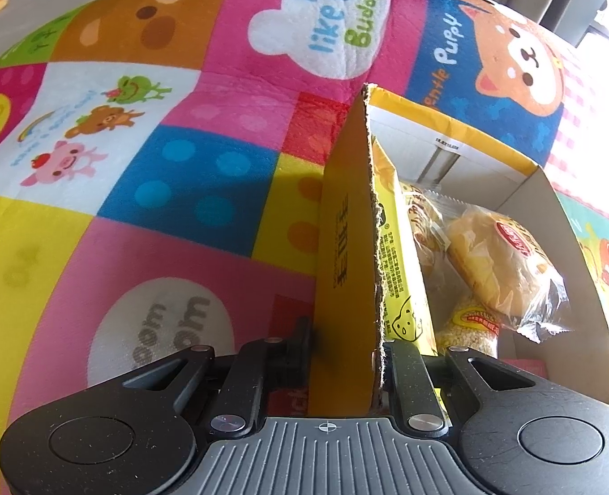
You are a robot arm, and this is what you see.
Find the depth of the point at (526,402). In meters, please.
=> 0.06 m
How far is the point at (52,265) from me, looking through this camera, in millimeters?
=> 146 mm
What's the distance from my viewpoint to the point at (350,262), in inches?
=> 5 in
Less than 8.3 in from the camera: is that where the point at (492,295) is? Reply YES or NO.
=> YES
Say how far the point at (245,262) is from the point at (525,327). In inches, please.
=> 6 in
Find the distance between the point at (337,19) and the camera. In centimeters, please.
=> 27 cm
